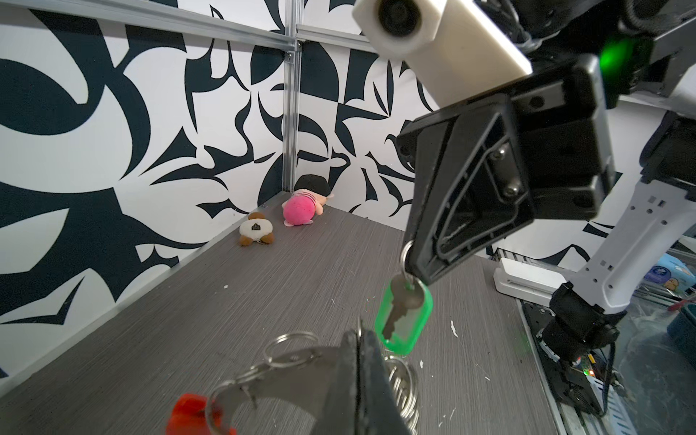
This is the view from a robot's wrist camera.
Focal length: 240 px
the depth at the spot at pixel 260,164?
731 millimetres
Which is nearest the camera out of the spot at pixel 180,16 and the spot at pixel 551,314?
the spot at pixel 180,16
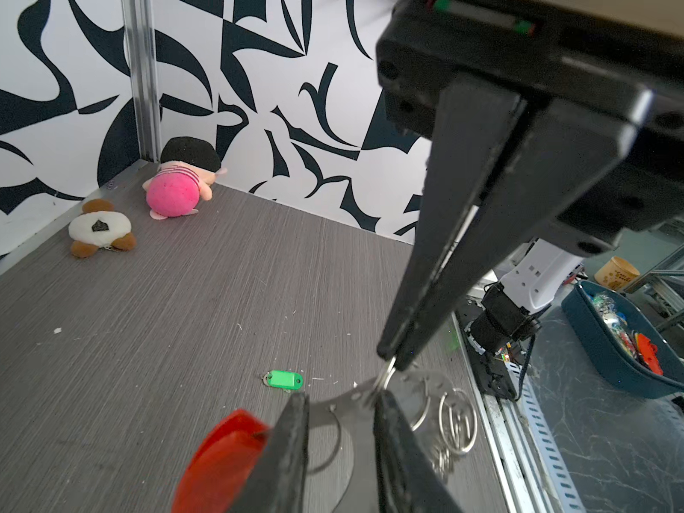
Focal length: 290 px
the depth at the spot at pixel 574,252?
118 millimetres
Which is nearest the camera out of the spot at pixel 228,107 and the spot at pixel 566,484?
the spot at pixel 566,484
